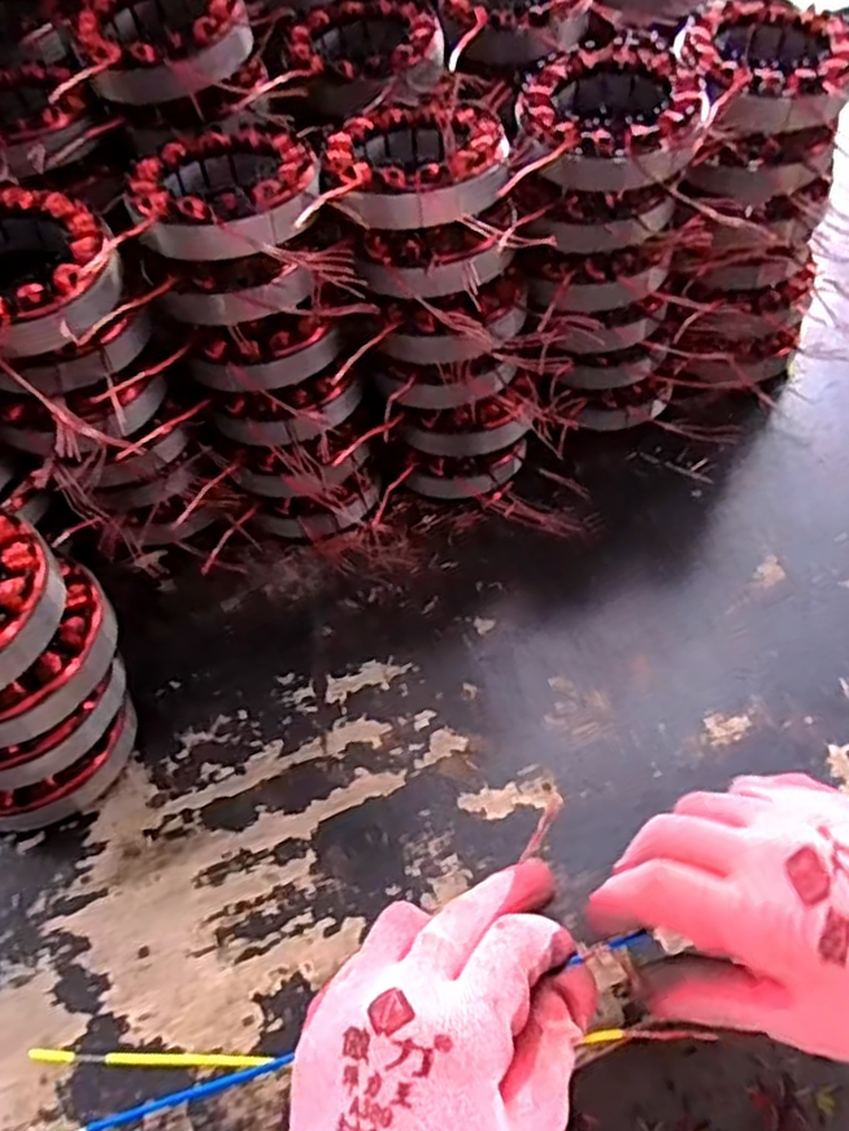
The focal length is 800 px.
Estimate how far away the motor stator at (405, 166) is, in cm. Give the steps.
Edge pixels: (322, 166), (507, 166)
Actual size ≈ 8.7 cm
Apparent size = 507 - 322 = 185 px
Distance = focal length * actual size / apparent size = 800 * 8.7 / 185 = 37.6 cm
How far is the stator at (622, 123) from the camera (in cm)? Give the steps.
Edge pixels: (515, 113), (707, 113)
Actual size ≈ 9.4 cm
Apparent size = 707 - 515 = 192 px
Distance = focal length * actual size / apparent size = 800 * 9.4 / 192 = 39.2 cm
